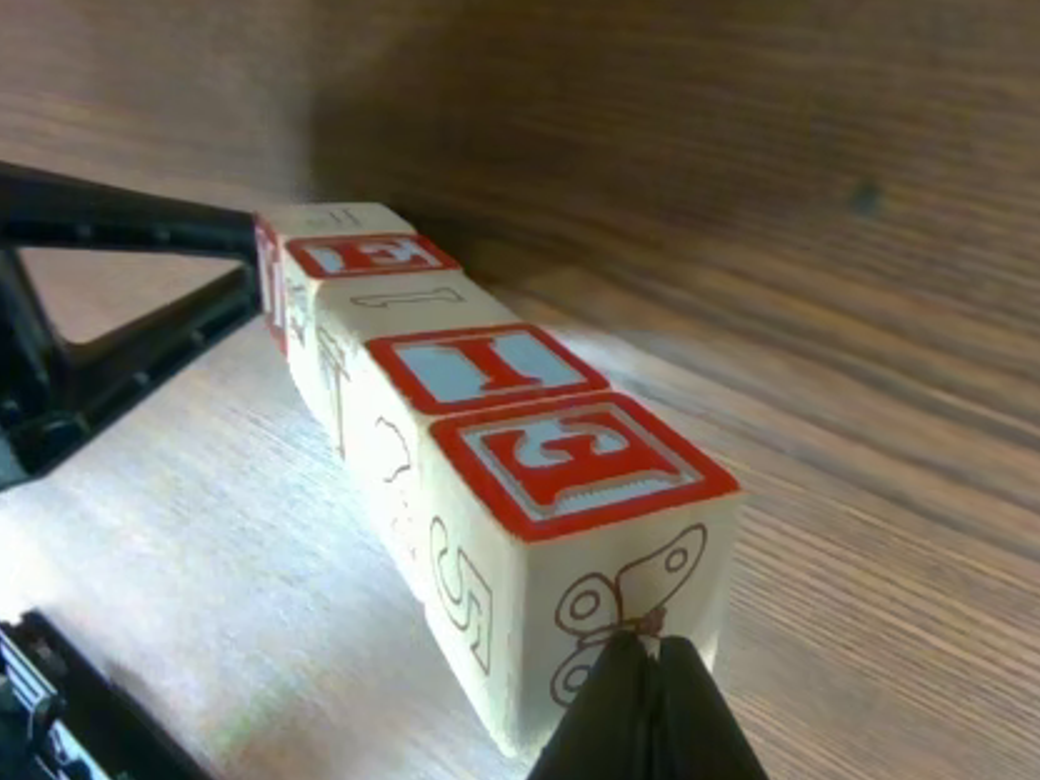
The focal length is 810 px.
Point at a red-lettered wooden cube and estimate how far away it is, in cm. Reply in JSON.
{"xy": [581, 508], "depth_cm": 9.1}
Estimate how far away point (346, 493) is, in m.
0.258
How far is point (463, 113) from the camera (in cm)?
18.2
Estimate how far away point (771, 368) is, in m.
0.154
